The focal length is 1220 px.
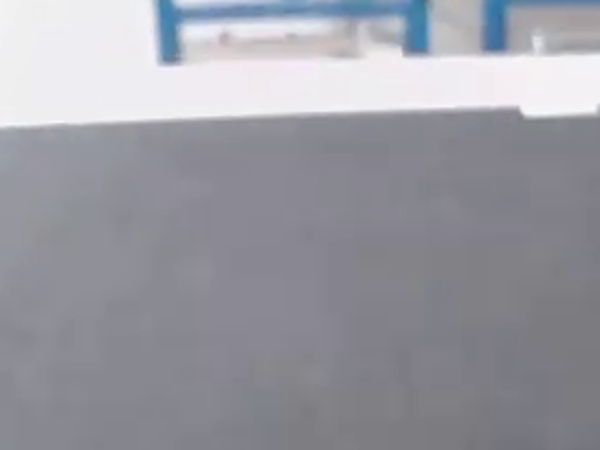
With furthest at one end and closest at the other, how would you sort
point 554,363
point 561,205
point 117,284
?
point 561,205 > point 117,284 > point 554,363

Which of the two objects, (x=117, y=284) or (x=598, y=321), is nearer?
(x=598, y=321)

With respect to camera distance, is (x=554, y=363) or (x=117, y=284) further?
(x=117, y=284)

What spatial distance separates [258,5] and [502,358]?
285.7 cm

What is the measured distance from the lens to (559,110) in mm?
977

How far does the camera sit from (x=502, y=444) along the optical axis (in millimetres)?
562

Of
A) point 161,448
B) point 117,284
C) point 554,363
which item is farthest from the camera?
point 117,284

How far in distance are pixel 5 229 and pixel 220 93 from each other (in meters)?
0.29

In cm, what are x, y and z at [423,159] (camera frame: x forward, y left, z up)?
(88.4, -9.0, 4.8)

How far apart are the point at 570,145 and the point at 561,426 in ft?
1.22

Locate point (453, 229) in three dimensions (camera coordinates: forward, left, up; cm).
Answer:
(77.7, -9.9, -0.3)

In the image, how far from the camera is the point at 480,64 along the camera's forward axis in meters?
1.08

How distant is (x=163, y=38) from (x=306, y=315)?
270.8 cm

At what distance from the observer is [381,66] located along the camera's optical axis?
3.562 ft

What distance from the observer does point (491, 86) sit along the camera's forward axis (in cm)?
103.0

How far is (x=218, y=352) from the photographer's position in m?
0.65

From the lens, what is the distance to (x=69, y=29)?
393.1 cm

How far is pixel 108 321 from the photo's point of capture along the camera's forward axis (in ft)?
2.25

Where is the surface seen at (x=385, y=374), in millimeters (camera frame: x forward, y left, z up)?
(624, -45, -77)

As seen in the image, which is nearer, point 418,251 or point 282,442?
point 282,442

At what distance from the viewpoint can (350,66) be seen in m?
1.09

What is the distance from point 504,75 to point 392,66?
10.3 centimetres

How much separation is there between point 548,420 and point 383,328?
12.5cm
